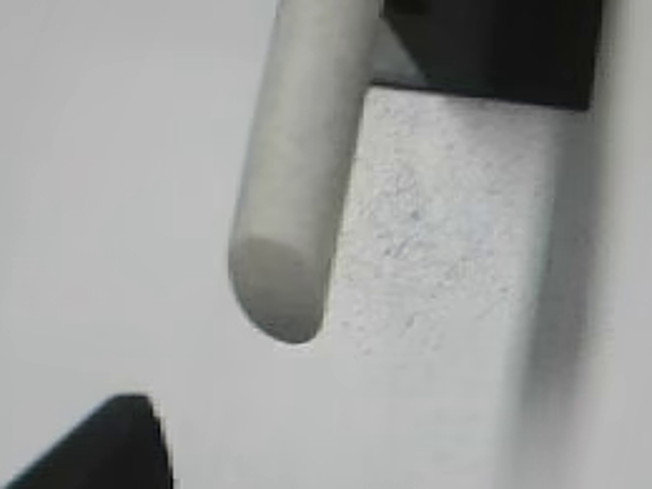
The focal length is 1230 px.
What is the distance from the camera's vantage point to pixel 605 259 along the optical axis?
1.167 ft

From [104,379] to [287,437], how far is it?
0.06 m

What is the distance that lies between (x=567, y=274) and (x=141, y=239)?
13.4 cm

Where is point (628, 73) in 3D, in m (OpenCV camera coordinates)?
(0.091, -0.052, 0.363)

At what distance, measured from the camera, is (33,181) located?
1.342 ft

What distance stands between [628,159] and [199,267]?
136mm

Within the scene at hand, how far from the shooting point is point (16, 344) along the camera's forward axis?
402mm

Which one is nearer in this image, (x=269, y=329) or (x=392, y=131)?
(x=269, y=329)

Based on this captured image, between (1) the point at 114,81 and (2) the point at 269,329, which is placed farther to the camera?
(1) the point at 114,81

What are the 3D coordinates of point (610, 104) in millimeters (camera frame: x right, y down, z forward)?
(85, -42, 362)

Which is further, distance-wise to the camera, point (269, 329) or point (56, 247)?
point (56, 247)

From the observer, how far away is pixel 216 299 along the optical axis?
15.22 inches

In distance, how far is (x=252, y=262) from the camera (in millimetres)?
230

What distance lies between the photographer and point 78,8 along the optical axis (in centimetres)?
41.5

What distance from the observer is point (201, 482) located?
1.244ft

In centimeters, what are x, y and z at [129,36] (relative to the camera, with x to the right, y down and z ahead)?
(-6.2, -6.7, 40.9)

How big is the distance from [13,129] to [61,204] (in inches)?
1.20

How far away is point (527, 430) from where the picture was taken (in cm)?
35.5

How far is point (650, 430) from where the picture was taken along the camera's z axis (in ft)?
1.13

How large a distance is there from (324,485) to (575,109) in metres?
0.14

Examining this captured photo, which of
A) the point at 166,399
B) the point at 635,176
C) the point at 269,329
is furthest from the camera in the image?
the point at 166,399

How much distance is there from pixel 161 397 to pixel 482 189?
0.12 m

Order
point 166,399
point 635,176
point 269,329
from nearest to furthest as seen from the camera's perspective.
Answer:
point 269,329 → point 635,176 → point 166,399
